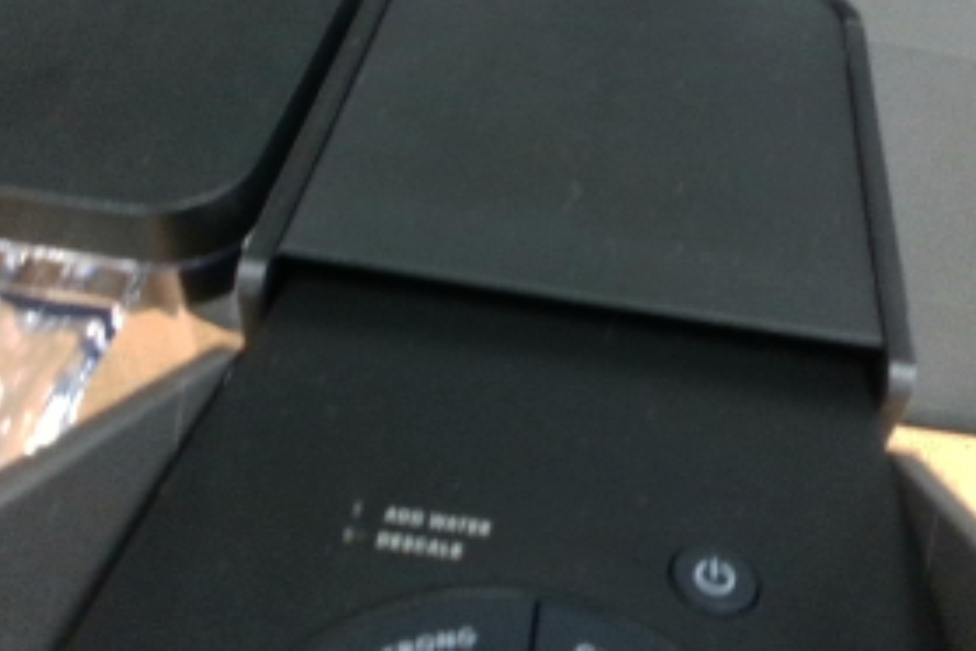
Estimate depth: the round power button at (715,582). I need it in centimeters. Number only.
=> 15.2
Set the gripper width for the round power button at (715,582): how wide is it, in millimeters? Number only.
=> 12
